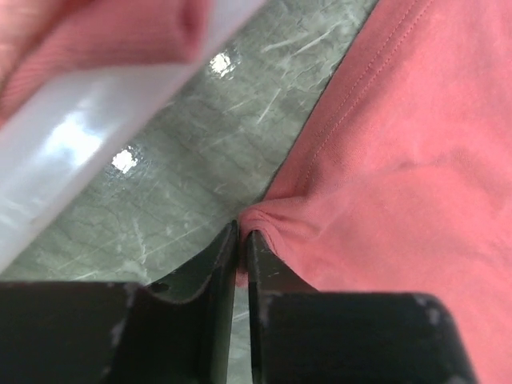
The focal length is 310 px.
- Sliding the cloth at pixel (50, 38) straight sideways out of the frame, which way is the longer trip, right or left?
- right
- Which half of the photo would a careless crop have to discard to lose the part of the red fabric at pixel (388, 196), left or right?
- right
